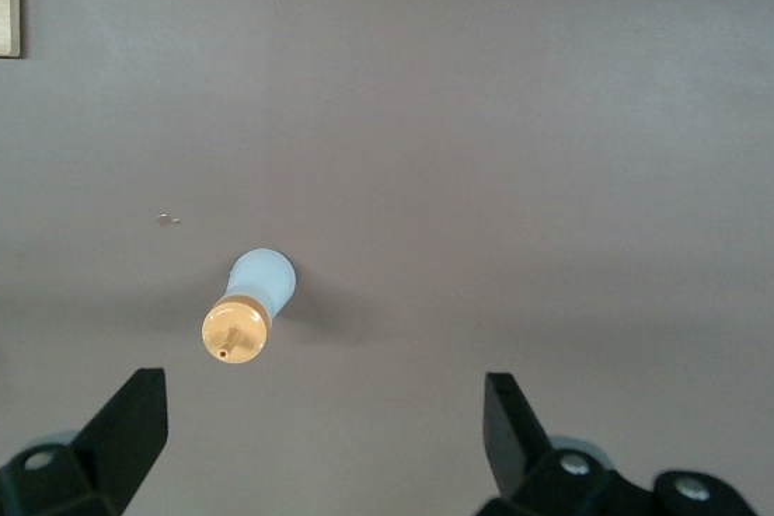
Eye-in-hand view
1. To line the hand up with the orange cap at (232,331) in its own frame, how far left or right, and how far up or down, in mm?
Move the gripper 94 millimeters left and 89 millimeters down.
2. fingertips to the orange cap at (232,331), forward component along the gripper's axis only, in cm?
26.5 centimeters more.
